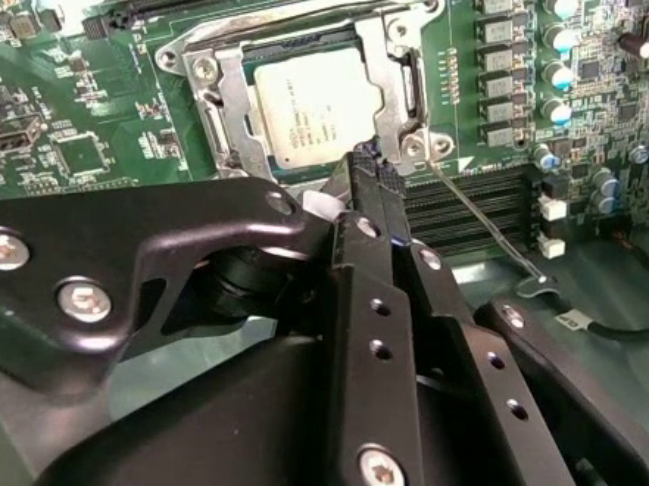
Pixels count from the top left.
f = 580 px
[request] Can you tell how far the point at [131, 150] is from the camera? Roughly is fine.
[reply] 9 inches
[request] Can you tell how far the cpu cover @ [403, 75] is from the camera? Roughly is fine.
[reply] 8 inches
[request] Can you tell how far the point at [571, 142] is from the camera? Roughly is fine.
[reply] 9 inches
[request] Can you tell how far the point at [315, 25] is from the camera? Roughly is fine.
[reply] 8 inches
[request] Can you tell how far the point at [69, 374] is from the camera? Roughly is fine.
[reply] 3 inches
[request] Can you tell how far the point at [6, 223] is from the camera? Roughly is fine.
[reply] 3 inches
